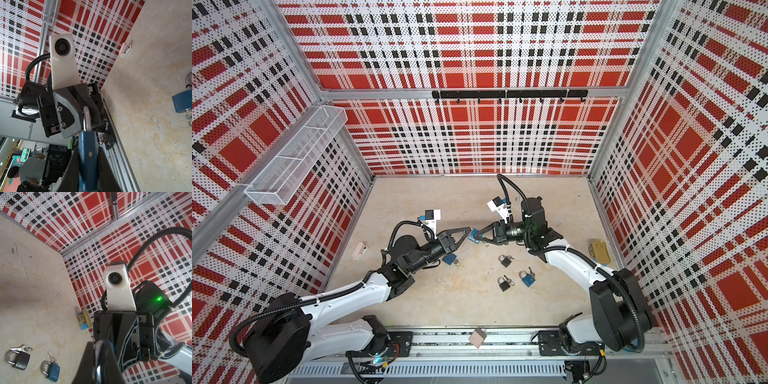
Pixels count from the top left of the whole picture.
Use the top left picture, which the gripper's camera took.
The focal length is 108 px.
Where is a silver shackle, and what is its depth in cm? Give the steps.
Position in the image: (86, 119)
Endpoints: (85, 105), (88, 131)
Apparent span = √((88 - 85)² + (131 - 105)²) = 26 px
True span ≈ 2.3 cm
Depth = focal length × true span / apparent span = 108 × 2.3 / 26 = 9.6 cm
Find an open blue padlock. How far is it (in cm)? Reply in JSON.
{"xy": [186, 103], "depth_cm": 23.6}
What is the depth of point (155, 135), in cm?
29.7
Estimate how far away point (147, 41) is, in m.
0.42
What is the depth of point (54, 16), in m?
0.52
